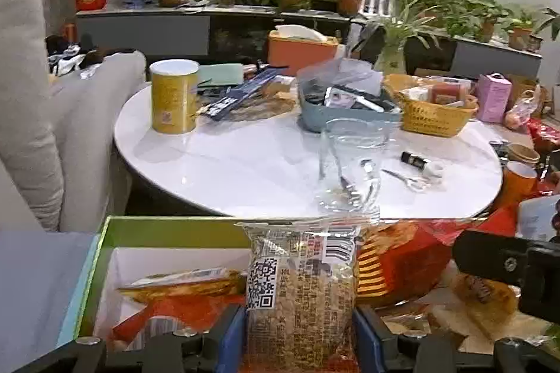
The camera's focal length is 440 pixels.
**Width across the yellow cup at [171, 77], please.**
approximately 7.7 cm

